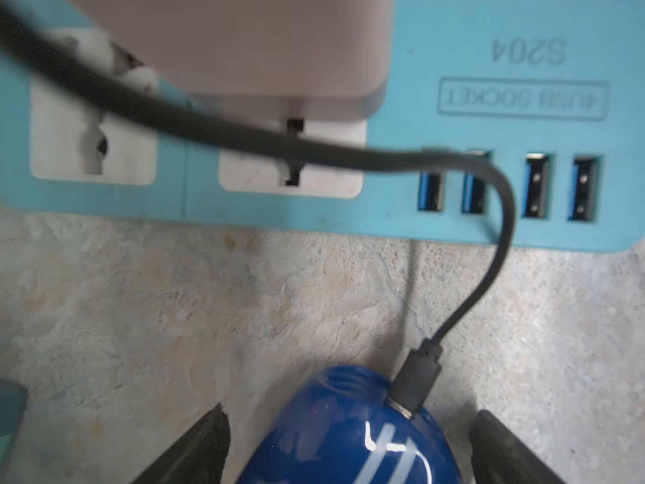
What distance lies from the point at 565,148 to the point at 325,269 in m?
0.07

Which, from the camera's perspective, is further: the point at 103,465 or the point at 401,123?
the point at 103,465

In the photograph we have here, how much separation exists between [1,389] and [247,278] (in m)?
0.09

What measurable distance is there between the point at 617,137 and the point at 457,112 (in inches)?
1.46

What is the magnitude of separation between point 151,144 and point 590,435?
0.484 ft

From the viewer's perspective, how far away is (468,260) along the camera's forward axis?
0.09 metres

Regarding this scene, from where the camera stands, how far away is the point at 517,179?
0.221 ft

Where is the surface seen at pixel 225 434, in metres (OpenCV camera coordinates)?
(-0.028, 0.054, 0.091)

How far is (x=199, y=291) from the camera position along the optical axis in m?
0.10

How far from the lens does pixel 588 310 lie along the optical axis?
0.08 metres

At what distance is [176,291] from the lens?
103 millimetres

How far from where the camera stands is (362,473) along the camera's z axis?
7.1 centimetres

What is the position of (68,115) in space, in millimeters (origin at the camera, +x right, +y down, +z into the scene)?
(-63, -30, 83)

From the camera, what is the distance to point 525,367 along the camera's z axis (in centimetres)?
8.4

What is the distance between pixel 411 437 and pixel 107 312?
0.10 m

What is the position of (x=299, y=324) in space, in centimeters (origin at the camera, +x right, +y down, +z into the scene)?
(-0.7, 2.5, 9.6)

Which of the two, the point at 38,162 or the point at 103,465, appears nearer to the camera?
the point at 38,162

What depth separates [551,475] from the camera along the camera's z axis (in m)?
0.06

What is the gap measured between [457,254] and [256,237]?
6.3cm

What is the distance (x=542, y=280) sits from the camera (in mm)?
83

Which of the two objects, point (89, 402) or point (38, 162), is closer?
point (38, 162)
